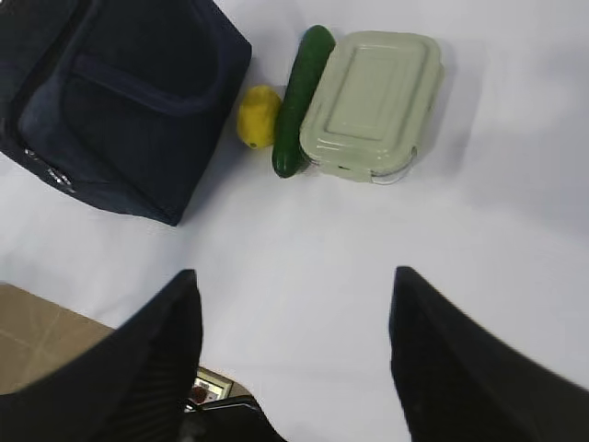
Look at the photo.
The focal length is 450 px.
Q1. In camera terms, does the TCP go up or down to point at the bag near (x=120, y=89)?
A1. Should be up.

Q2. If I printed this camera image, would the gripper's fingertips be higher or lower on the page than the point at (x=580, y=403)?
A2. In the camera image, the gripper's fingertips appear higher than the point at (x=580, y=403).

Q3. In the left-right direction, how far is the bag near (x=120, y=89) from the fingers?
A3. 121mm left.

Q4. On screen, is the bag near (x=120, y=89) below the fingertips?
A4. No.

